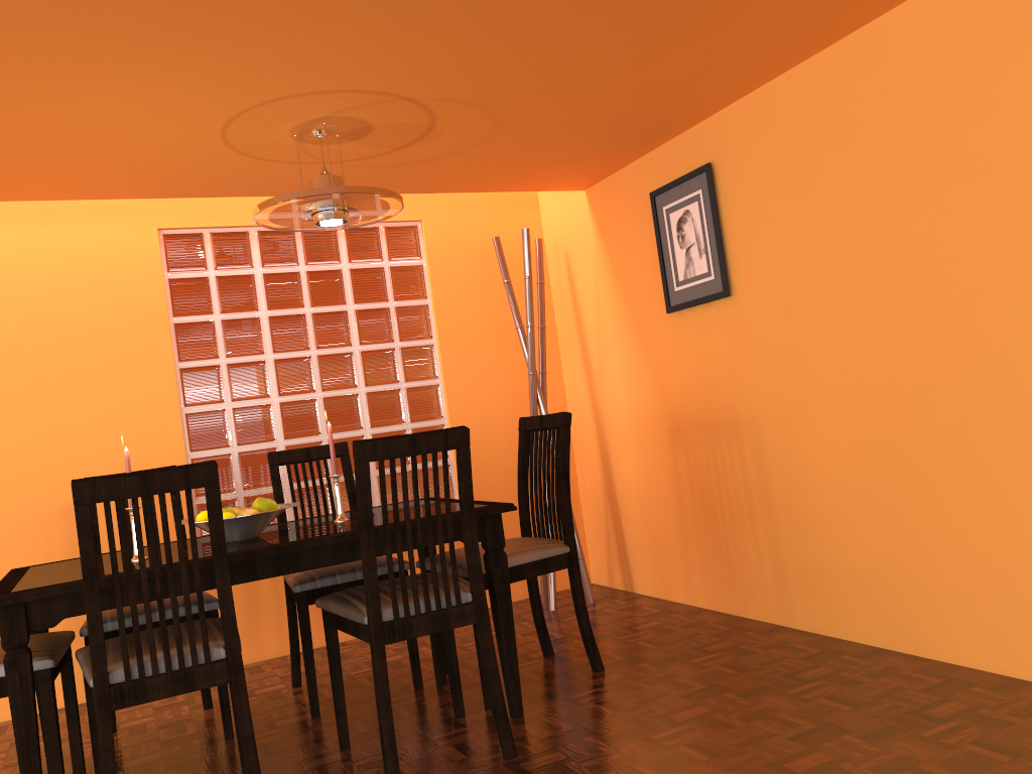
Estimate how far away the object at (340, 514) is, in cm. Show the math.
Endpoints: (329, 421), (340, 531)
Real size ≈ 31.8 cm
Apparent size = sqrt((340 - 329)^2 + (531 - 421)^2) = 111 px
Focal length ≈ 890 px
Depth = focal length * real size / apparent size = 890 * 31.8 / 111 = 255.0 cm
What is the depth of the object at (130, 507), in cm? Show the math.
Endpoints: (123, 437), (134, 565)
Real size ≈ 32.5 cm
Apparent size = sqrt((134 - 123)^2 + (565 - 437)^2) = 128 px
Depth = focal length * real size / apparent size = 890 * 32.5 / 128 = 226.0 cm
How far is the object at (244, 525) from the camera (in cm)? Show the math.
Endpoints: (197, 527), (295, 503)
Real size ≈ 27.6 cm
Apparent size = sqrt((295 - 197)^2 + (527 - 503)^2) = 101 px
Depth = focal length * real size / apparent size = 890 * 27.6 / 101 = 243.2 cm
